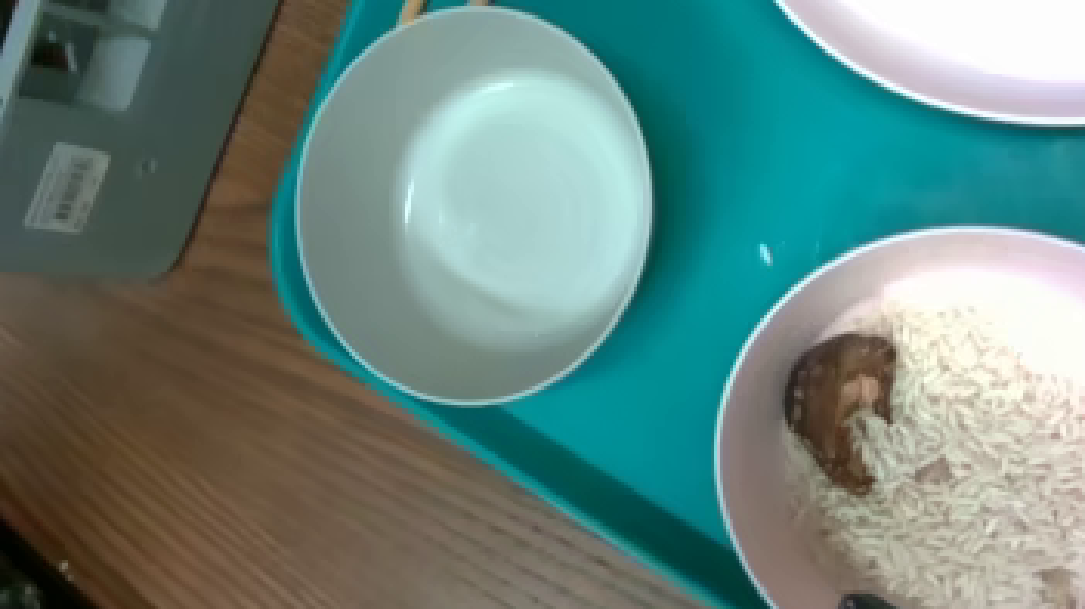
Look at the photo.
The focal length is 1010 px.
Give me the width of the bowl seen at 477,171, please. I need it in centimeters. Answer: about 11.4cm
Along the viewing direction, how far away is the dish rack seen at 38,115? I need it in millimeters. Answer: about 332mm
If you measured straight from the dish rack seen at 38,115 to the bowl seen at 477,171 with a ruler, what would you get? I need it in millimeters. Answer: about 148mm
